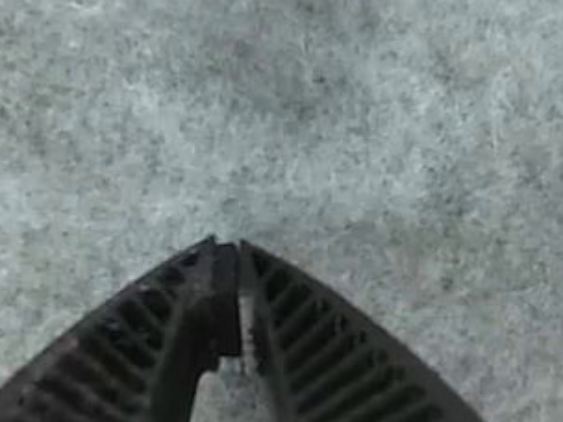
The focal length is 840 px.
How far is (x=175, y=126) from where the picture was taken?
136 millimetres

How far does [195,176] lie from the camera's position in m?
0.136

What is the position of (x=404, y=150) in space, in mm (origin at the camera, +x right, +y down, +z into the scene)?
(21, -10, 141)

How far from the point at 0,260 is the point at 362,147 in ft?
0.201

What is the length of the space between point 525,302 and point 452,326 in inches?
0.52

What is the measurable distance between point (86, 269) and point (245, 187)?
0.095ft

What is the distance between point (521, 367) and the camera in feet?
0.478

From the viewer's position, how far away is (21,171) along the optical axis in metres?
0.133

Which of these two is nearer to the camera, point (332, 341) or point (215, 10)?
point (332, 341)

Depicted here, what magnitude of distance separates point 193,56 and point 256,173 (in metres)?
0.022

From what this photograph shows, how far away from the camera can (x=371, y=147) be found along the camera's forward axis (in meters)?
0.140

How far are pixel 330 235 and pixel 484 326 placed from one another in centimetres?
3.1

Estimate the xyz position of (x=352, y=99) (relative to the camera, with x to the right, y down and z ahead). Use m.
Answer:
(0.012, -0.019, 0.139)

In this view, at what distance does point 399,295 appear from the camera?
14.2 centimetres

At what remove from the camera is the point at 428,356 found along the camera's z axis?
0.143 m

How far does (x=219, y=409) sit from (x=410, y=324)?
0.035 meters

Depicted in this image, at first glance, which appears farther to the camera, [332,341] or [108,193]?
[108,193]

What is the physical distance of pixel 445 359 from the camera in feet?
0.472

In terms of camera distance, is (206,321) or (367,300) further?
(367,300)

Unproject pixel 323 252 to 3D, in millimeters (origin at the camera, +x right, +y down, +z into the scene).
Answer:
(7, 7, 140)

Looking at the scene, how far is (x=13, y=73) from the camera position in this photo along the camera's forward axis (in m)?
0.132
